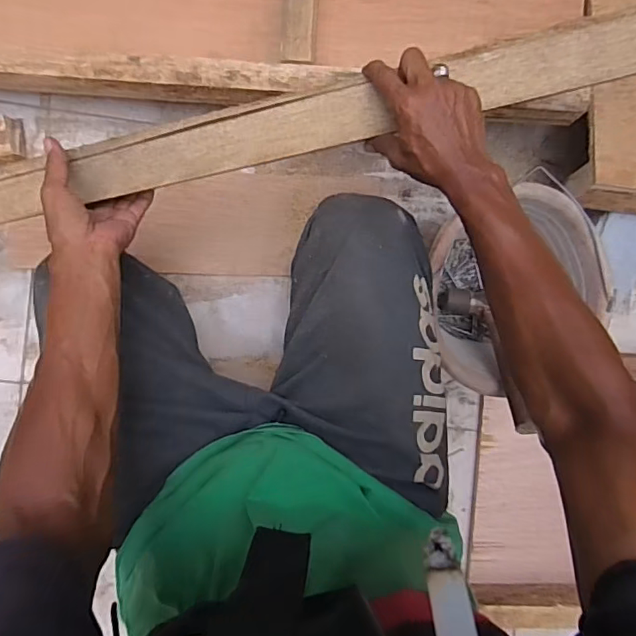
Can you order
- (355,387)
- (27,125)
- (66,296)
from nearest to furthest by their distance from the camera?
(66,296)
(355,387)
(27,125)

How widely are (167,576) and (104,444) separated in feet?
0.410

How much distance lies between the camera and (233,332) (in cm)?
80.5

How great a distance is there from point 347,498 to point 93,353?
26.6 cm

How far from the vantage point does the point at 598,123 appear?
66.1 centimetres

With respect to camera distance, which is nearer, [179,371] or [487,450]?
[179,371]

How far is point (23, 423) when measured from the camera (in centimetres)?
41.7

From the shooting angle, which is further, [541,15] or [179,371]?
[541,15]

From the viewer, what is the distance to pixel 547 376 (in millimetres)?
397

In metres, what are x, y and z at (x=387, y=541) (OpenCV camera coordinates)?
(0.061, 0.195, 0.463)

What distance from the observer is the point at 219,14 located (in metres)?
0.690

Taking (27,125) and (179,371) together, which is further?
(27,125)

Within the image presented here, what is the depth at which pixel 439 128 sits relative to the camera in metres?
0.450

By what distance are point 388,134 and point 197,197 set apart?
366mm

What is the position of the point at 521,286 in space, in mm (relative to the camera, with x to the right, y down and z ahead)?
(162, -25, 414)

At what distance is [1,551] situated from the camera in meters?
0.327

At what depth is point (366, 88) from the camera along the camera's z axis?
19.89 inches

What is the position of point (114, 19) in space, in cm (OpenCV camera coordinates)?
(-26.7, -39.5, 70.3)

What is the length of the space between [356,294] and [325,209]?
9.3 centimetres

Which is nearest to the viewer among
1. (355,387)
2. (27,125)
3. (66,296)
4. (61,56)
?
(66,296)

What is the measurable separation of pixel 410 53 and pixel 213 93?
1.022ft

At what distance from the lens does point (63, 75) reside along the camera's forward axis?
0.659 meters

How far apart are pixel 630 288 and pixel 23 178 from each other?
2.712 feet
